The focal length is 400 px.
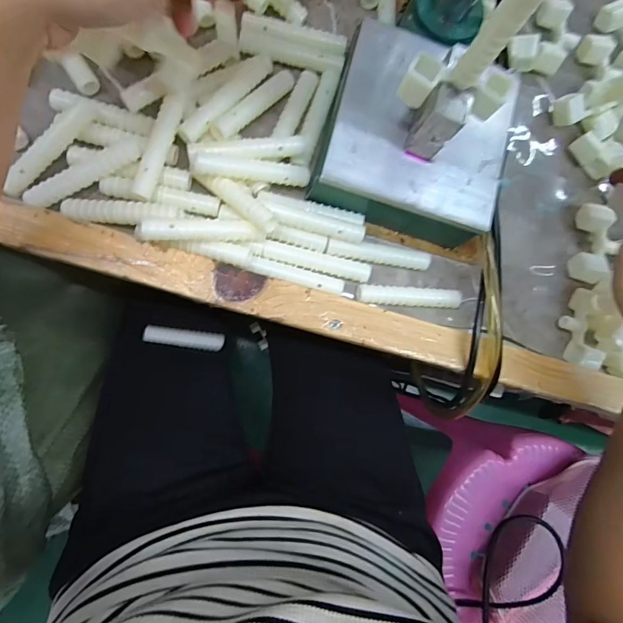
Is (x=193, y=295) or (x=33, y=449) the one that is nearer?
(x=193, y=295)

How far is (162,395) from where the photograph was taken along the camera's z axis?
1.387 ft

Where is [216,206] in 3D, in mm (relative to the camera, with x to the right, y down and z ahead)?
(-67, -74, 281)

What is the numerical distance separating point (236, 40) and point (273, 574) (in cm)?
39.3

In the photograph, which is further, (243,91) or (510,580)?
(510,580)

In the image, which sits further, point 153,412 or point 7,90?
point 153,412

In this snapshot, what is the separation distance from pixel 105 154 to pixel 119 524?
313 mm

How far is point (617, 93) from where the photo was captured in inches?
12.80

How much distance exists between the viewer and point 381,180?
0.266 m

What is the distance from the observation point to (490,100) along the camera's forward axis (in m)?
0.232

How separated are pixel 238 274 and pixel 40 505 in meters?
0.282

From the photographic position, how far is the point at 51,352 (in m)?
0.425

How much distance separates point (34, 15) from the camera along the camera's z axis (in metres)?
0.148

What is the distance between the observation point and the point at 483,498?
0.545 m

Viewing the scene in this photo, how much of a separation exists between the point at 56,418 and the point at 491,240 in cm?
43.0

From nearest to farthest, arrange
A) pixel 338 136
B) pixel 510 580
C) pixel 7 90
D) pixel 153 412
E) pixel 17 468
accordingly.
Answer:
pixel 7 90 → pixel 338 136 → pixel 17 468 → pixel 153 412 → pixel 510 580

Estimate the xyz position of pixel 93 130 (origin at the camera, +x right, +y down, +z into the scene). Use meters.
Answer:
(-0.148, -0.123, 0.270)

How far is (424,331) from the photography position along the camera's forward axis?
0.943 feet

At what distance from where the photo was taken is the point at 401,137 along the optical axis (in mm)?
269

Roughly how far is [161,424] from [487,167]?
14.93 inches

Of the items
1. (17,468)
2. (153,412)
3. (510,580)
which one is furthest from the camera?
(510,580)

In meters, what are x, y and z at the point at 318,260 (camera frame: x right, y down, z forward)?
(0.005, -0.037, 0.293)

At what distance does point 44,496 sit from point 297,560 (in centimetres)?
23.2
